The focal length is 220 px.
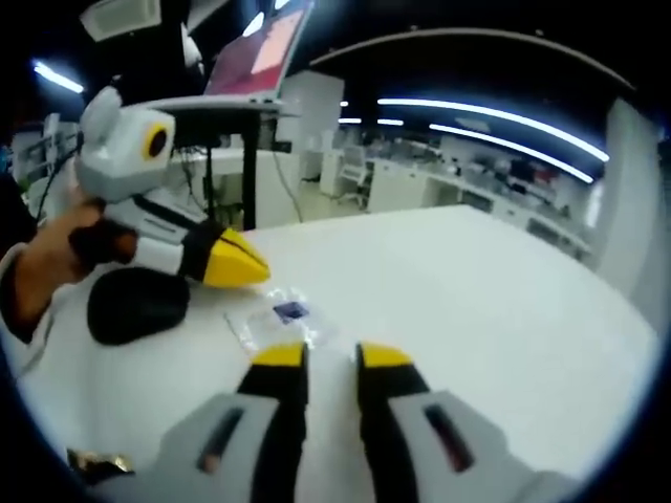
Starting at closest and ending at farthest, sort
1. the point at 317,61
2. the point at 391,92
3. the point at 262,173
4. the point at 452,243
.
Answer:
1. the point at 452,243
2. the point at 262,173
3. the point at 317,61
4. the point at 391,92

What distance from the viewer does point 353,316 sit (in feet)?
0.556

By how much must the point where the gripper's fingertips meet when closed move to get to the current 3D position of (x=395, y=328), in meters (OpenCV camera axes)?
(0.038, 0.008, 0.034)

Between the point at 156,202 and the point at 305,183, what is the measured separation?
4508mm

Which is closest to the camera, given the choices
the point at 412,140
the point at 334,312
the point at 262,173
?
the point at 334,312

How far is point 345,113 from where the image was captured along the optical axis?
4.636 m

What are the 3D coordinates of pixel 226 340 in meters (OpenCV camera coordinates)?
(-0.073, 0.063, 0.129)

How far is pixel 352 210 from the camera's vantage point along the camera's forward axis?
9.999ft

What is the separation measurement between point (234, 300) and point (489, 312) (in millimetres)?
249

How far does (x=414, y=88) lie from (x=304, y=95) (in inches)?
89.02

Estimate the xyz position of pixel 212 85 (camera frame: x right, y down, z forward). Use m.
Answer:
(-0.315, -0.423, 0.386)

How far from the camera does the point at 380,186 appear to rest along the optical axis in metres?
2.679

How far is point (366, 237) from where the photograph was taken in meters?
0.319

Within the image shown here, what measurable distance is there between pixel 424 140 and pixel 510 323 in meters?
5.314

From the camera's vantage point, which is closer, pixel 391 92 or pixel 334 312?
pixel 334 312

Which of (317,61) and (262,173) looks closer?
(262,173)

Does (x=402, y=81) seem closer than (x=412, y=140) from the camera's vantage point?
Yes

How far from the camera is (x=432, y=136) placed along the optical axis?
4.266 metres

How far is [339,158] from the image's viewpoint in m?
3.215

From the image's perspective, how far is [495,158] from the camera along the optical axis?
3571 millimetres

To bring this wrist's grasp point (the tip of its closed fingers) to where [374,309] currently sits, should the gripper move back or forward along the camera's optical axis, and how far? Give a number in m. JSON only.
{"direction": "forward", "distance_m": 0.052}

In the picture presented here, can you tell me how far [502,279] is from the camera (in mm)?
251

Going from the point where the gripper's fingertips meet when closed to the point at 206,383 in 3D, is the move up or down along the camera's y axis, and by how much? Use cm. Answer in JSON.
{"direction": "down", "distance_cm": 2.4}

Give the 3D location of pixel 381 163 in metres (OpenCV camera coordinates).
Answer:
(0.598, -1.067, 2.595)

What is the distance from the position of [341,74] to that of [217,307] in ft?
16.655

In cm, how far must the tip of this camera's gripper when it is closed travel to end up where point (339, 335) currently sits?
2.5

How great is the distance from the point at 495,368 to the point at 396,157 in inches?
197.75
